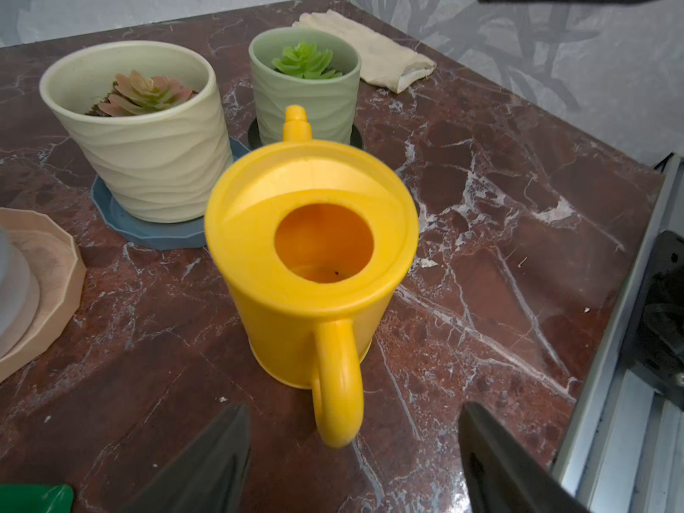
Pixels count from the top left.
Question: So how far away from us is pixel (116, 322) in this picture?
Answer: 0.21 m.

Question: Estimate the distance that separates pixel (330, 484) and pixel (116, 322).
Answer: 0.18 m.

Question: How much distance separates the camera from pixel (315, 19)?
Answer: 0.52 m.

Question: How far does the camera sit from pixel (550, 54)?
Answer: 0.48 m.

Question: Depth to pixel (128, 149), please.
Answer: 0.19 m.

